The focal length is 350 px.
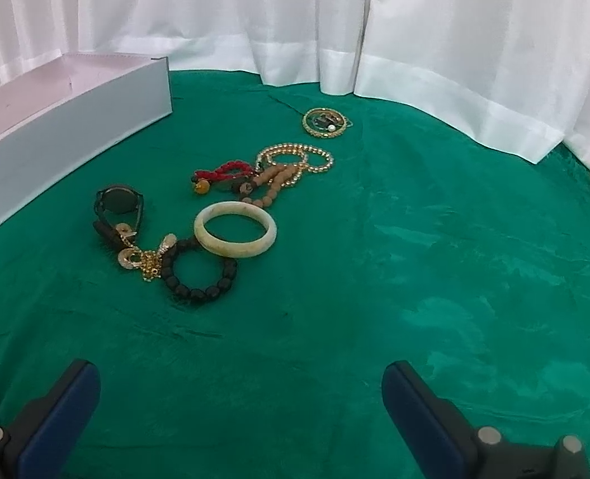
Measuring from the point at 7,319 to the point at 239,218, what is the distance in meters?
0.252

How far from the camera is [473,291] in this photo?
12.32 inches

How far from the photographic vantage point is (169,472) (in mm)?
173

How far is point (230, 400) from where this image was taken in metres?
0.215

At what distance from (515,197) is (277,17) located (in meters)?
0.509

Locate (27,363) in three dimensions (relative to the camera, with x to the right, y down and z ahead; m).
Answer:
(-0.210, 0.098, 0.199)

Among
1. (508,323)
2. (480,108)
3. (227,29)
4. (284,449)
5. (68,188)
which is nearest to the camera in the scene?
(284,449)

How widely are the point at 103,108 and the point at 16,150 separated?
0.135 m

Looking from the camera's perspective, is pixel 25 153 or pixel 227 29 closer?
pixel 25 153

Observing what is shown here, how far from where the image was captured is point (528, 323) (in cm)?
29.1

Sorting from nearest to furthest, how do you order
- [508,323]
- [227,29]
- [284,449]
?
[284,449] < [508,323] < [227,29]

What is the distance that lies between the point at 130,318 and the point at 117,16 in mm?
706

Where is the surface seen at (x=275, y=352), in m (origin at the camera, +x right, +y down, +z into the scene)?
(-0.013, 0.084, 0.246)

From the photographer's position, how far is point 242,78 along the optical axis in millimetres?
635

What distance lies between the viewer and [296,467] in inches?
7.41

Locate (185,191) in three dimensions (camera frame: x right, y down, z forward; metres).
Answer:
(-0.122, -0.055, 0.373)

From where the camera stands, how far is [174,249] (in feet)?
0.989

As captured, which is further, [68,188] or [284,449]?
[68,188]

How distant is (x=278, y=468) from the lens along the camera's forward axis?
18.7cm

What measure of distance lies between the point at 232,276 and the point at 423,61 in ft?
1.811

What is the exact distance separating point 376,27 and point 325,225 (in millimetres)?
432

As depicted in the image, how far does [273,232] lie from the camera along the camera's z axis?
324 mm

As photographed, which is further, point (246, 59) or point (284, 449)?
point (246, 59)
